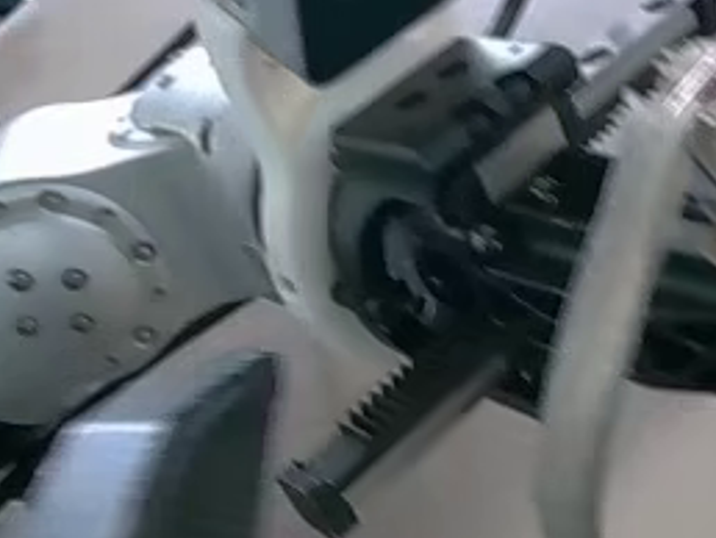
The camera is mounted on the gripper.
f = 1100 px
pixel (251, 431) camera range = 9.2 cm
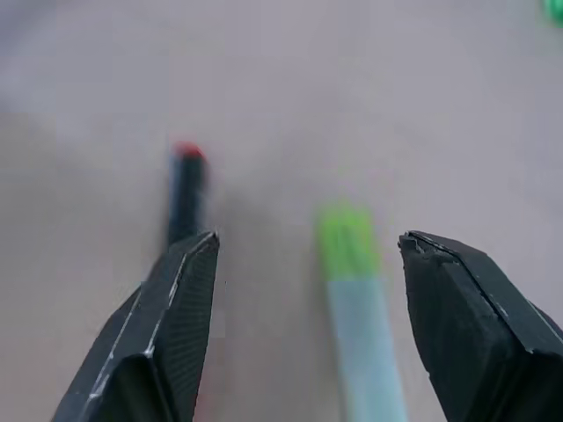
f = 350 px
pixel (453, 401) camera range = 6.8 cm
